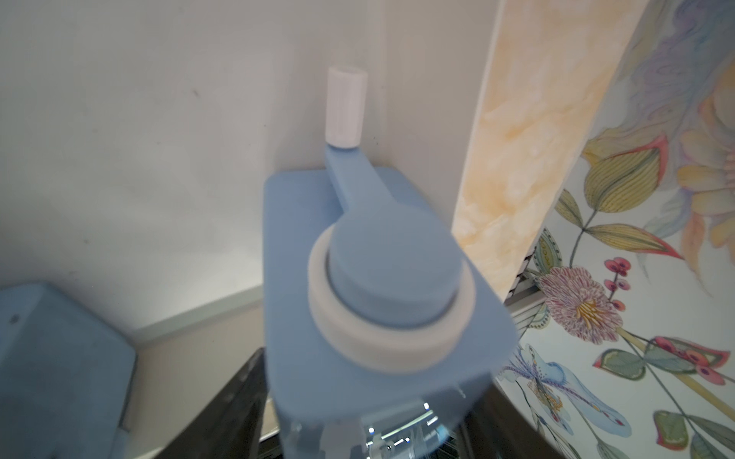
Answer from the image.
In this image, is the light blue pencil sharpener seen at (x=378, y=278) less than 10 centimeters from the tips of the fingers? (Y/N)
Y.
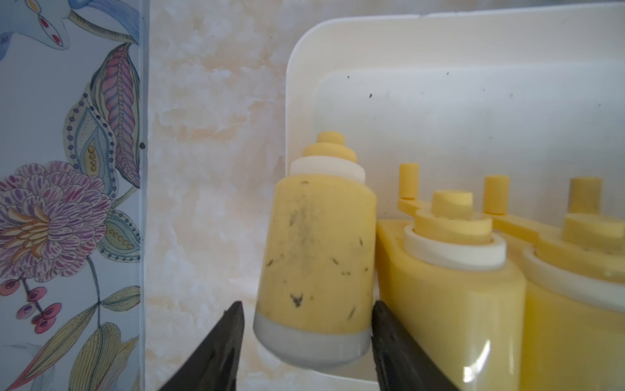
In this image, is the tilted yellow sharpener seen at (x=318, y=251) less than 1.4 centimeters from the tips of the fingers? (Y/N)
N.
